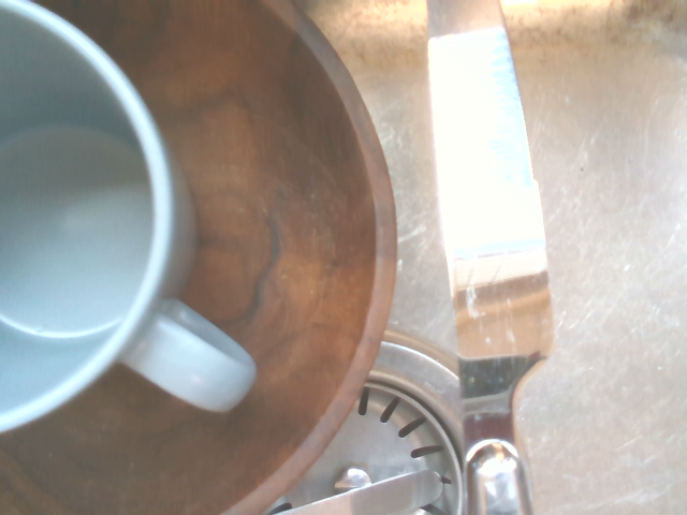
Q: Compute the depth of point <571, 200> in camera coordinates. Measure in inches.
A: It's roughly 8.2 inches from the lens.
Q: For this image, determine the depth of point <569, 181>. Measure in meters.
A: Looks like 0.210 meters.
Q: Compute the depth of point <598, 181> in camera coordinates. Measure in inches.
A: Estimated at 8.3 inches.
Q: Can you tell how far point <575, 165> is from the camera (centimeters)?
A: Roughly 21.0 centimeters from the viewpoint.
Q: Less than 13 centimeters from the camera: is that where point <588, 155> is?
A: no
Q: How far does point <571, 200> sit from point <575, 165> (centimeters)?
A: I get 1.1 centimeters.
